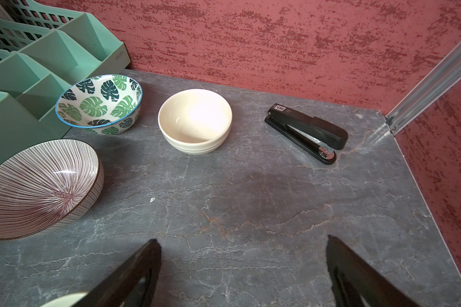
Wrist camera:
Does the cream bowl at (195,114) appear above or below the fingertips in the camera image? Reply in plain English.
The cream bowl at (195,114) appears above the fingertips in the camera image.
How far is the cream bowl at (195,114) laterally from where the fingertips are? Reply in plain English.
8.6 centimetres left, more or less.
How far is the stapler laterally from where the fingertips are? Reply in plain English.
13.3 centimetres right, more or less.
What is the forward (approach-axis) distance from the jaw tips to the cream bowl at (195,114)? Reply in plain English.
24.9 centimetres or so.
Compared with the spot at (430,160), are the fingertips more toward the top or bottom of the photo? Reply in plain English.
The fingertips are nearer the bottom of the photo than the spot at (430,160).
